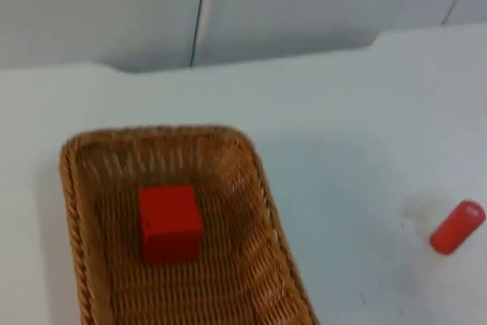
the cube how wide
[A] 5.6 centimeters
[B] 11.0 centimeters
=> [A] 5.6 centimeters
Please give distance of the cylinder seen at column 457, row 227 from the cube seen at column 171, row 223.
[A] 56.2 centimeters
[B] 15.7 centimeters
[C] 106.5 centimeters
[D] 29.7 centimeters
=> [D] 29.7 centimeters
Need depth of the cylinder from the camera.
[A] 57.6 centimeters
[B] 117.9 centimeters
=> [A] 57.6 centimeters
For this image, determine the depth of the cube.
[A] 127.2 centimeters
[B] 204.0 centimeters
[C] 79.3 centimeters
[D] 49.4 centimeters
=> [D] 49.4 centimeters
